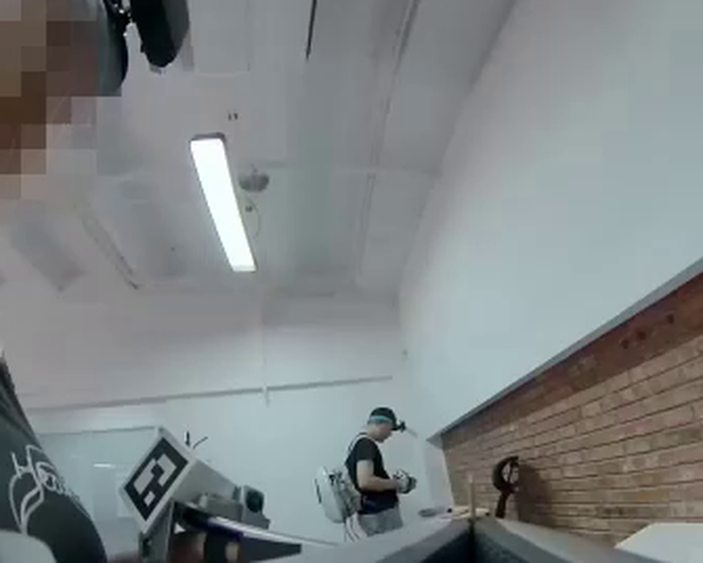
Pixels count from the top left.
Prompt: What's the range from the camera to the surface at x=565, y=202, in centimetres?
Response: roughly 100.4 cm

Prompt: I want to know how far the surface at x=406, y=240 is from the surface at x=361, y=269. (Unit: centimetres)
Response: roughly 62.4 cm

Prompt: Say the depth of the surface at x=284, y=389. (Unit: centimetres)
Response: roughly 328.7 cm

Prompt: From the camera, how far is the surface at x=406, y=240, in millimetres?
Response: roughly 3164 mm

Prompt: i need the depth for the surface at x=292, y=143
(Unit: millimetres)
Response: roughly 2394 mm

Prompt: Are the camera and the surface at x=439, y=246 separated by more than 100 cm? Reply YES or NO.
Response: YES

